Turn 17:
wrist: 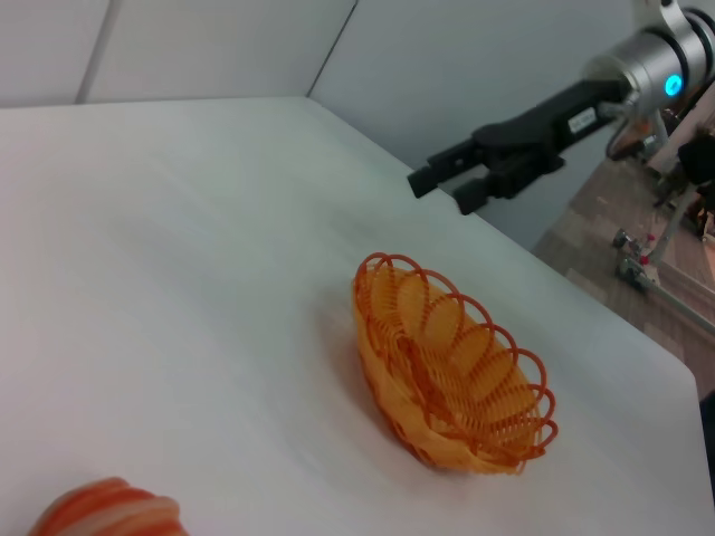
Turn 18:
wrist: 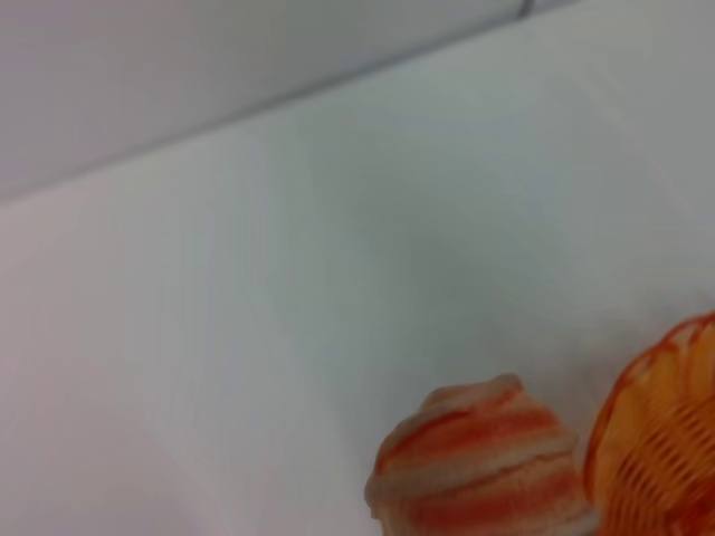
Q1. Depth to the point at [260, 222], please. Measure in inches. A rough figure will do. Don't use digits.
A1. seventeen inches

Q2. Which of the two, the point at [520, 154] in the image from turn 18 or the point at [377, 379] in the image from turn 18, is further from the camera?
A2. the point at [520, 154] in the image from turn 18

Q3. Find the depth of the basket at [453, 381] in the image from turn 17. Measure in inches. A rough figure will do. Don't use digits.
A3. eighteen inches

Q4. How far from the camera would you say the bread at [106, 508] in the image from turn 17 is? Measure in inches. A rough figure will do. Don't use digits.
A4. nine inches

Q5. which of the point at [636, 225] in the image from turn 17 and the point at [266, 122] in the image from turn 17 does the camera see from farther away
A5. the point at [636, 225] in the image from turn 17

